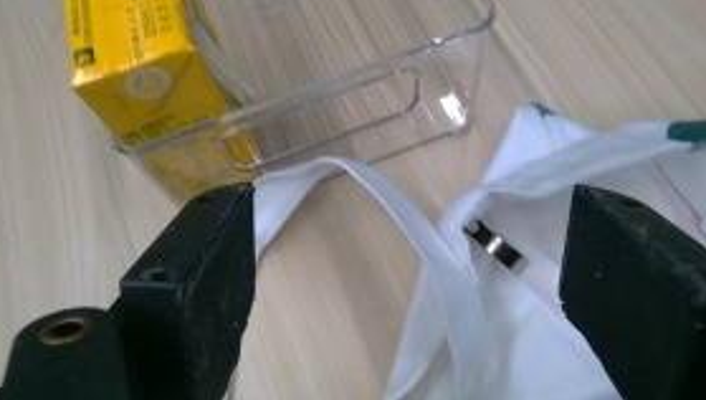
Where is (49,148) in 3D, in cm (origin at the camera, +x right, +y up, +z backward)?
(-16.5, 2.8, -29.7)

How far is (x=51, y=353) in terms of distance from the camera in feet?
0.205

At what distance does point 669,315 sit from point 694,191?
0.185 m

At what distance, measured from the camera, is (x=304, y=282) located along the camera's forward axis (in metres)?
0.251

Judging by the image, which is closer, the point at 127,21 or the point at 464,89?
the point at 127,21

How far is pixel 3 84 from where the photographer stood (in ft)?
1.049

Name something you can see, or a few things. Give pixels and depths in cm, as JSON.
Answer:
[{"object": "bag", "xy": [671, 191], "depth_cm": 23.5}, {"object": "carton", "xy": [135, 54], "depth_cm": 16.9}, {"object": "strap", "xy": [416, 229], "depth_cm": 19.1}]

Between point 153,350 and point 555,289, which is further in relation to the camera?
point 555,289

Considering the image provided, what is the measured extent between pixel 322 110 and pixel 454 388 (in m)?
0.162

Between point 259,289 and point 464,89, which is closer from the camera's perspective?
point 259,289

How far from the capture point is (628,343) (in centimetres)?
8.0

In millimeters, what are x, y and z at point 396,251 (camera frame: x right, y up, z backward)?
(20, -24, -253)

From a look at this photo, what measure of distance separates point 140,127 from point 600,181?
189 mm

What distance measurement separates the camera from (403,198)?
0.210 metres

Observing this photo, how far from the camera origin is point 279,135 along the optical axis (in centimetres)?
28.6

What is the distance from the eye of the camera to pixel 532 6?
30.6 centimetres

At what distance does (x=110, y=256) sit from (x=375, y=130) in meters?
0.144

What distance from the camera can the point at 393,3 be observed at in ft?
1.042
